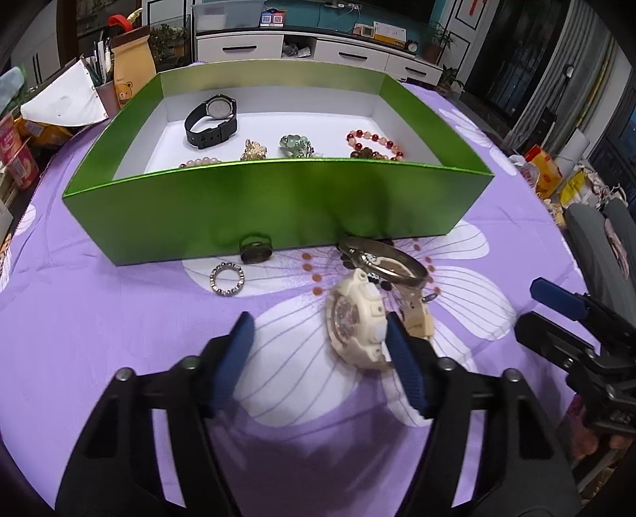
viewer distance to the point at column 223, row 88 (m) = 0.217
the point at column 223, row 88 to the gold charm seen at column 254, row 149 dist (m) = 0.110
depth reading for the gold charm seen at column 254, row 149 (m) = 0.197
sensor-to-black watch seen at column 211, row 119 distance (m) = 0.238
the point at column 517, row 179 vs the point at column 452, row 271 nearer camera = point at column 452, row 271
